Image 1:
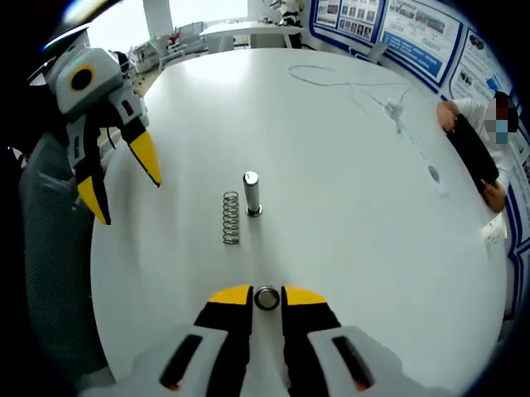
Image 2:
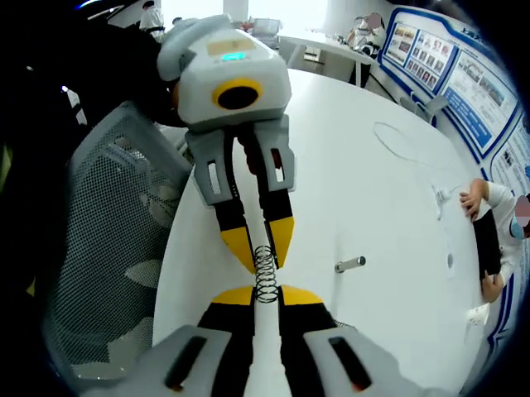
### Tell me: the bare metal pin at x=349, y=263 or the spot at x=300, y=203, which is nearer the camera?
the bare metal pin at x=349, y=263

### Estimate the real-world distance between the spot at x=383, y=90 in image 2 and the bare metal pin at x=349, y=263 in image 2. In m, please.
4.093 m

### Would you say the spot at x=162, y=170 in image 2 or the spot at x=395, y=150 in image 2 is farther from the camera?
the spot at x=395, y=150 in image 2

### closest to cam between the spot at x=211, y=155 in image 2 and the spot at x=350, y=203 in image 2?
the spot at x=211, y=155 in image 2

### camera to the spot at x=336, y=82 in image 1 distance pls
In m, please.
0.343 m

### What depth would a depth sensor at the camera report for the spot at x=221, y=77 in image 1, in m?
0.335 m

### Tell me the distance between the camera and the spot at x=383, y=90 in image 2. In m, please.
2.485 m

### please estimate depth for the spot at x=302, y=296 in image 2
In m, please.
0.089 m

